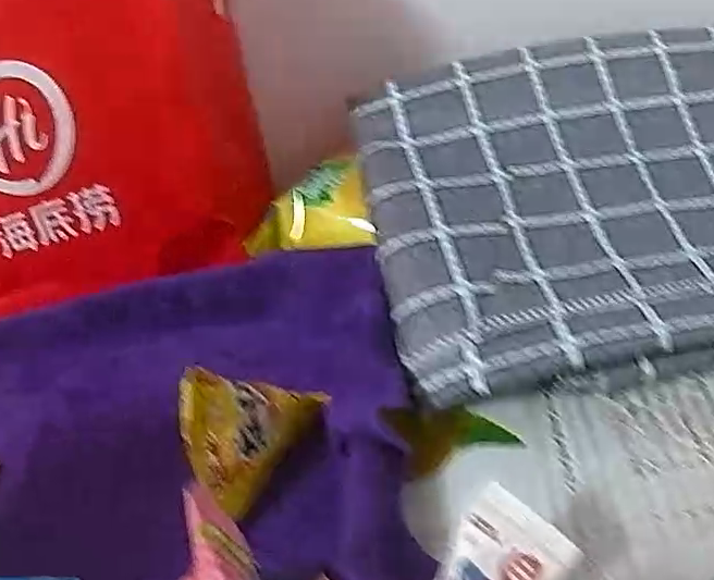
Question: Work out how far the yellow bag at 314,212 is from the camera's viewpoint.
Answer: approx. 39 centimetres

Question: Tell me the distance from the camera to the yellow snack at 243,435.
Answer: approx. 26 centimetres

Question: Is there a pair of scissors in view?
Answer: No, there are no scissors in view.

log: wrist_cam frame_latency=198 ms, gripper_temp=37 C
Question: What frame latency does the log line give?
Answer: The log line gives a frame latency of 198 ms.

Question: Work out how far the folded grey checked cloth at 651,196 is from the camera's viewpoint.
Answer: approx. 35 centimetres

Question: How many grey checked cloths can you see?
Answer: Just one.

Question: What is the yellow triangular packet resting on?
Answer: The purple fabric.

